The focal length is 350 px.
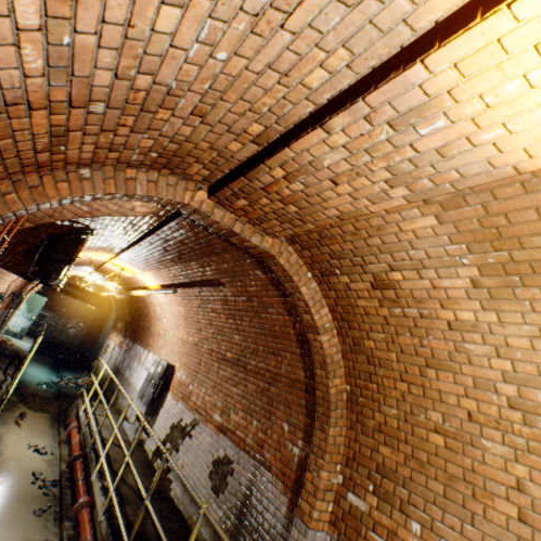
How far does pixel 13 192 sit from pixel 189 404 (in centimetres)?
622

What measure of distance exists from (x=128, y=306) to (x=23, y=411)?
593 cm

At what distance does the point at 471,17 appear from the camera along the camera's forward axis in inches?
46.5

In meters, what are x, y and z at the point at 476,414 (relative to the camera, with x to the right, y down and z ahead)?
(1.61, 1.12, 2.85)

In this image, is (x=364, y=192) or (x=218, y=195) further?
(x=218, y=195)

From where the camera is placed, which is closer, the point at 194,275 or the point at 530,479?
the point at 530,479

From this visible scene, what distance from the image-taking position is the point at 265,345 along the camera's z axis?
560cm

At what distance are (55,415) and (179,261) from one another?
8.84 m

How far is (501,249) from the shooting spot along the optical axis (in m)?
2.22

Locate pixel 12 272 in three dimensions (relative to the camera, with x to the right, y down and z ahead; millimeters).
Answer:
(-5525, 21, 7347)

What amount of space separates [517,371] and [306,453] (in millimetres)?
2776

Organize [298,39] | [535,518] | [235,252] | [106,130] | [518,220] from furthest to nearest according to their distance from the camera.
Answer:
[235,252] > [535,518] > [106,130] > [518,220] > [298,39]

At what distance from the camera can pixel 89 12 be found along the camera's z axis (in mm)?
1166

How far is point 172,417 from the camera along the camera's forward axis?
8.08 meters

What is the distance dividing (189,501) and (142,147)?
597 cm

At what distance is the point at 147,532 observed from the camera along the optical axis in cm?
509

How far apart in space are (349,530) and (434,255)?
288cm

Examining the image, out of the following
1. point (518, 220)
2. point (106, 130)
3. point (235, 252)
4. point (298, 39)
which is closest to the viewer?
point (298, 39)

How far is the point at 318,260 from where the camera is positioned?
3666mm

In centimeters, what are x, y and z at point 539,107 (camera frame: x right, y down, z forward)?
(106, -65, 134)

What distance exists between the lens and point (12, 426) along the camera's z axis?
9290 mm

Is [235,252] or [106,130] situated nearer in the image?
[106,130]

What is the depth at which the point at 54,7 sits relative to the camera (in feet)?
3.62
